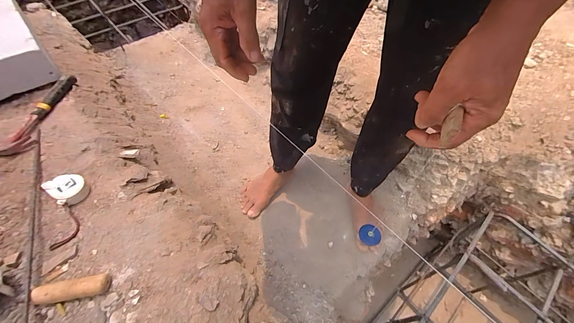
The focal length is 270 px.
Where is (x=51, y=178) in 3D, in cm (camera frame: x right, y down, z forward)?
(-49.3, 3.6, 56.4)

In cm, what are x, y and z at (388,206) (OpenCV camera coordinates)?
(31.0, 13.9, 82.6)

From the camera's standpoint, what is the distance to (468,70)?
0.240 meters

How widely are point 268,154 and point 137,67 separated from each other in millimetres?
713

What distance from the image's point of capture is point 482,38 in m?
0.234

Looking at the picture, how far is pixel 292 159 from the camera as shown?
75.8 centimetres

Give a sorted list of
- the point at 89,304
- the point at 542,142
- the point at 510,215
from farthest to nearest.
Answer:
the point at 510,215 > the point at 542,142 > the point at 89,304

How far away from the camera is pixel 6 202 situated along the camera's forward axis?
0.549 m

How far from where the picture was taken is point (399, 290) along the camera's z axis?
1.101m

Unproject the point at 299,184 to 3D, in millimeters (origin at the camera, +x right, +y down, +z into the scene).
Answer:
(39, 73, 853)

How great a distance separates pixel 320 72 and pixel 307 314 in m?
0.536

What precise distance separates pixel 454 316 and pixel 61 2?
2539mm

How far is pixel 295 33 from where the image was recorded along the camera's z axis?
46.4cm

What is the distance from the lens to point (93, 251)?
50.6 centimetres

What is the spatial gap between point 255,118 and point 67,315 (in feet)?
2.413

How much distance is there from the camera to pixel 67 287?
0.439m

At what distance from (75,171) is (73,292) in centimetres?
27.1

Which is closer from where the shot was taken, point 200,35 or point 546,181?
point 546,181

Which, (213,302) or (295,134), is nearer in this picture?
(213,302)

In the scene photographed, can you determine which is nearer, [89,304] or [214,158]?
[89,304]

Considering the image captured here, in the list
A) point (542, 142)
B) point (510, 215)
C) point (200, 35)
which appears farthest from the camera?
point (200, 35)

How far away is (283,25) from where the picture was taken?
475 millimetres

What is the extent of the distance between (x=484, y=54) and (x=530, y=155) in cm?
74.9
